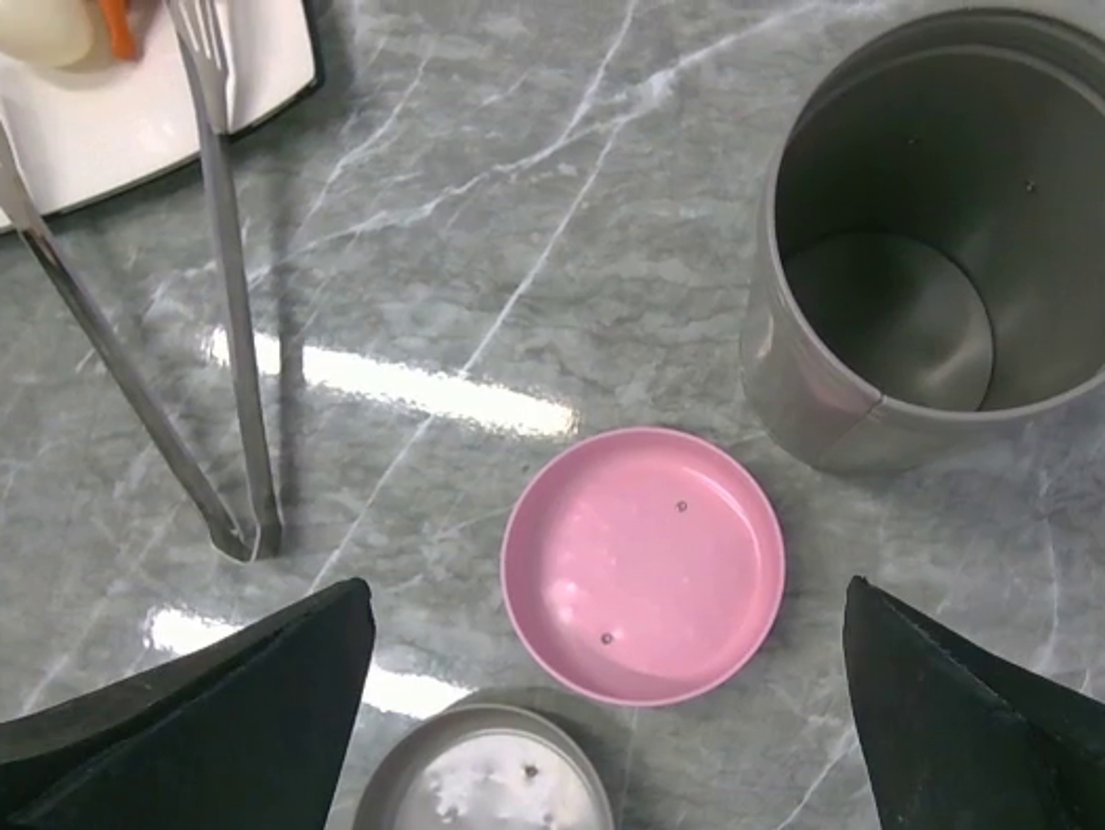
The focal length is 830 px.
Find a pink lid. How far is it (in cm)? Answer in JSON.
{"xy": [641, 562], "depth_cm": 35.2}
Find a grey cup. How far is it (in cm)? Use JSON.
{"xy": [973, 232], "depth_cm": 31.3}
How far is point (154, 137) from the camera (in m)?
0.38
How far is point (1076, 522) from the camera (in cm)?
34.2
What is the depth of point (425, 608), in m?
0.37
